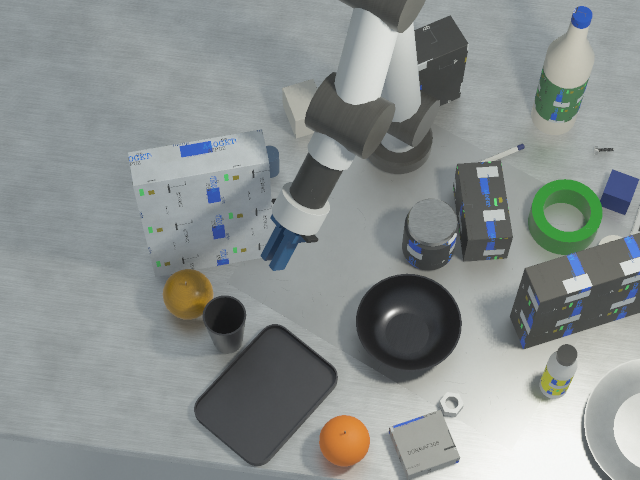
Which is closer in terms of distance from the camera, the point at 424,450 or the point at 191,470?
the point at 424,450

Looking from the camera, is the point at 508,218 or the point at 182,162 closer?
the point at 182,162

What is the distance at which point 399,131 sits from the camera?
2309 mm

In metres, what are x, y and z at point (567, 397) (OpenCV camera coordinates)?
(0.383, 0.244, 2.252)

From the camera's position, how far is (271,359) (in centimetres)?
227.5

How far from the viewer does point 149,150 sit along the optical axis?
2.078m

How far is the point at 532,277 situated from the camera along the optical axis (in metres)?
2.133

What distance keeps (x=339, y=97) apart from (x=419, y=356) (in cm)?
50.7

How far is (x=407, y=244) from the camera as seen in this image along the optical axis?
2.300 metres

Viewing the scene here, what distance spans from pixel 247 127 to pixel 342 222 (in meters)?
0.239

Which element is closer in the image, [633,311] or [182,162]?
[182,162]

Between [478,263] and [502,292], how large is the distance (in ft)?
0.205

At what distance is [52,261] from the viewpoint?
2.350 metres

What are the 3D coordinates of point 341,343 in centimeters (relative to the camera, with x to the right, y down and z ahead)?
(3.4, 16.3, 228.9)

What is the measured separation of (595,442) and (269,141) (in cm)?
73.1

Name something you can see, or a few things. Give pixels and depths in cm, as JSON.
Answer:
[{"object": "bottle", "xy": [559, 372], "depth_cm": 215.9}, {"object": "block", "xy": [619, 192], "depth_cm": 235.3}]

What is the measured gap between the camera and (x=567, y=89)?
7.613 feet

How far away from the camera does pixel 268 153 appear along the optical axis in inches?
93.43
